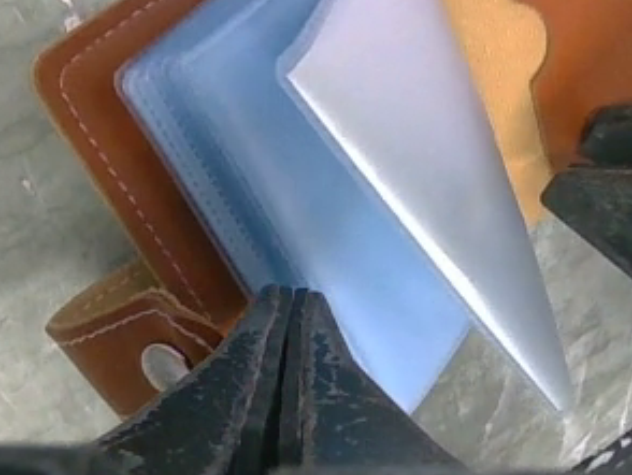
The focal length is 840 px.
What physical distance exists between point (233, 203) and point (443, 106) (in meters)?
0.042

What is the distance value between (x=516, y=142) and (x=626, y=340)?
0.325ft

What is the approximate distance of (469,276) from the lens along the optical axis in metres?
0.148

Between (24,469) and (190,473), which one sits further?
(190,473)

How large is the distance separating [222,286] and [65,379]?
0.049 meters

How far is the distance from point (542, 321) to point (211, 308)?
2.60 inches

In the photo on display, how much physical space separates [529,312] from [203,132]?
0.244ft

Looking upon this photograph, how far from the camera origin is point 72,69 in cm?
13.0

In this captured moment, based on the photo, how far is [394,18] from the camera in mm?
144

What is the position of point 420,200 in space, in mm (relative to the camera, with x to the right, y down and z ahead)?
(17, -6, 139)

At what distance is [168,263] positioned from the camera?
0.144m

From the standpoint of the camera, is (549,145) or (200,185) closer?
(200,185)

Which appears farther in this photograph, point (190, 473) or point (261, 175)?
point (261, 175)

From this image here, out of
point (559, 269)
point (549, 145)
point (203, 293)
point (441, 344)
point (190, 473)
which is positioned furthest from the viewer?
point (559, 269)

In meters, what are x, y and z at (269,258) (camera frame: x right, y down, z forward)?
(-0.008, 0.004, 0.145)

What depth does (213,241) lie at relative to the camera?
0.142 meters

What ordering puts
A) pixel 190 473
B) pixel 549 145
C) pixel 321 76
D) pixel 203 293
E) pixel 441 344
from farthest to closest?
pixel 549 145 > pixel 441 344 > pixel 203 293 > pixel 321 76 > pixel 190 473

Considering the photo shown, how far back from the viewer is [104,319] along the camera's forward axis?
0.150 m

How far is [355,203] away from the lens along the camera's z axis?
147 millimetres

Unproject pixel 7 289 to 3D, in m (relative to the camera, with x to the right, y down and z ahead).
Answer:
(-0.059, 0.010, 0.162)

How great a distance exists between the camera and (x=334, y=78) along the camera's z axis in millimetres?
129

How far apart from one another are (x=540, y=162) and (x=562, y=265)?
1.69 inches

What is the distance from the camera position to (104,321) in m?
0.150
